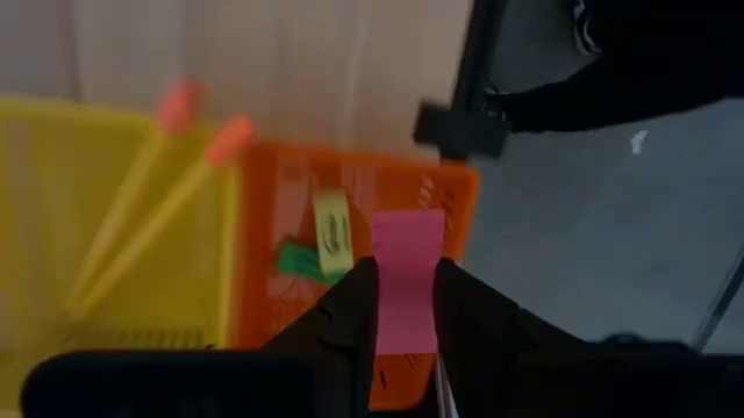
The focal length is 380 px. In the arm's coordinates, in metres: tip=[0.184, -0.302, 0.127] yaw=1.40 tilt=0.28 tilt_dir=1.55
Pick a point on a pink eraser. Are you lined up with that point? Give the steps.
Pink eraser: pixel (406, 276)
Spot straight below the gripper: (409, 277)
Offset right in the picture: about -0.002 m
Offset up in the picture: about 0.003 m
Picture right, in the arm's axes = (cos(yaw), sin(yaw)) = (cos(1.40), sin(1.40)) = (0.170, 0.985)
Picture up, in the arm's axes = (-sin(yaw), cos(yaw)) = (-0.985, 0.170)
Move = offset right * picture right + offset up * picture up = -0.002 * (0.170, 0.985) + 0.003 * (-0.985, 0.170) = (-0.003, -0.001) m
Target = tip + move = (0.184, -0.302) + (-0.003, -0.001) = (0.181, -0.303) m
Distance to move = sqrt((-0.003)^2 + (-0.001)^2) = 0.003 m
Lined up (within 0.02 m)? 0.003 < 0.02, so yes
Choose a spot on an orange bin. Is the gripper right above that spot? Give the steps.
Orange bin: pixel (400, 199)
Spot straight below the gripper: (409, 277)
Offset right in the picture: about 0.044 m (measured in the arm's xy plane; from this camera angle, the point appears left of the landing spot)
Offset up in the picture: about -0.015 m (measured in the arm's xy plane; from this camera angle, the point appears above the landing spot)
Picture right, in the arm's axes = (cos(yaw), sin(yaw)) = (cos(1.40), sin(1.40)) = (0.170, 0.985)
Picture up, in the arm's axes = (-sin(yaw), cos(yaw)) = (-0.985, 0.170)
Move = offset right * picture right + offset up * picture up = 0.044 * (0.170, 0.985) + (-0.015) * (-0.985, 0.170) = (0.022, 0.041) m
Target = tip + move = (0.184, -0.302) + (0.022, 0.041) = (0.206, -0.261) m
Distance to move = sqrt(0.022^2 + 0.041^2) = 0.047 m
Lined up (within 0.02 m)? 0.047 >= 0.02, so no
